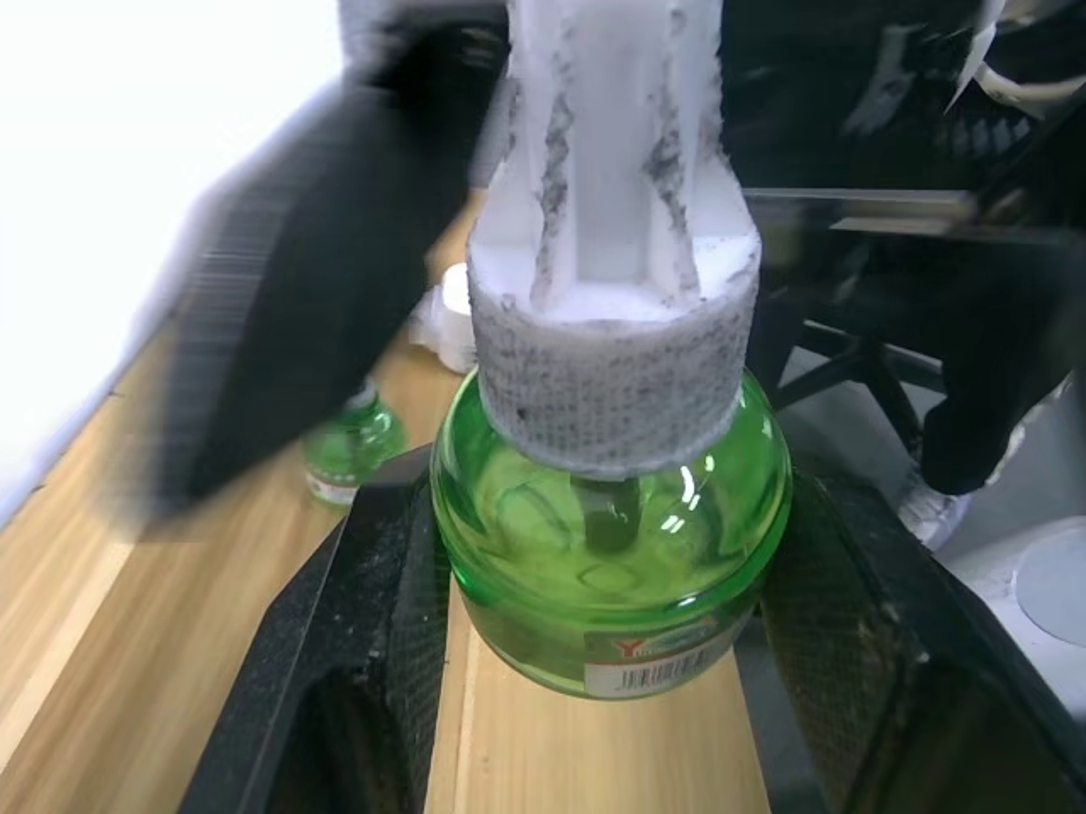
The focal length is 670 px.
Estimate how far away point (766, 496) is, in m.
0.072
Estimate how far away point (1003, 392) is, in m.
0.840
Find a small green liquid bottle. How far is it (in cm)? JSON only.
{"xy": [608, 589], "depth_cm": 6.8}
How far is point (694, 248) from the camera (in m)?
0.055
